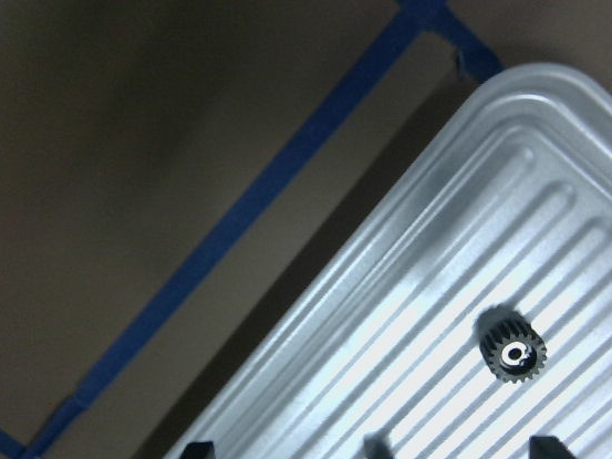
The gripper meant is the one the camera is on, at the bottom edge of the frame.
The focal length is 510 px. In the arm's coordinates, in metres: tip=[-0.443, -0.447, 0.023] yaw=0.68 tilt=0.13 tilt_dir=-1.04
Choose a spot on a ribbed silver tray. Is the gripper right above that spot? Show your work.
Ribbed silver tray: pixel (340, 366)
Spot straight below the gripper: (362, 380)
Error right in the image ≈ -0.009 m
Error up in the image ≈ 0.006 m
Image right, in the arm's axes = (cos(yaw), sin(yaw)) = (cos(0.68), sin(0.68)) = (0.778, 0.629)
Image up, in the arm's axes = (-sin(yaw), cos(yaw)) = (-0.629, 0.778)
Move = error right × image right + error up × image up = -0.009 × (0.778, 0.629) + 0.006 × (-0.629, 0.778) = (-0.011, -0.001) m
New position = tip + move = (-0.443, -0.447) + (-0.011, -0.001) = (-0.454, -0.448) m
Length of the move = √((-0.011)² + (-0.001)²) = 0.011 m
Lined up (within 0.02 m)? 0.011 < 0.02, so yes
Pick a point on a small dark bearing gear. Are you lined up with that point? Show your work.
Small dark bearing gear: pixel (511, 354)
Spot straight below the gripper: (362, 380)
Error right in the image ≈ 0.057 m
Error up in the image ≈ 0.013 m
Image right, in the arm's axes = (cos(yaw), sin(yaw)) = (cos(0.68), sin(0.68)) = (0.778, 0.629)
Image up, in the arm's axes = (-sin(yaw), cos(yaw)) = (-0.629, 0.778)
Move = error right × image right + error up × image up = 0.057 × (0.778, 0.629) + 0.013 × (-0.629, 0.778) = (0.036, 0.046) m
New position = tip + move = (-0.443, -0.447) + (0.036, 0.046) = (-0.407, -0.401) m
Length of the move = √(0.036² + 0.046²) = 0.058 m
Lined up (within 0.02 m)? 0.058 ≥ 0.02, so no
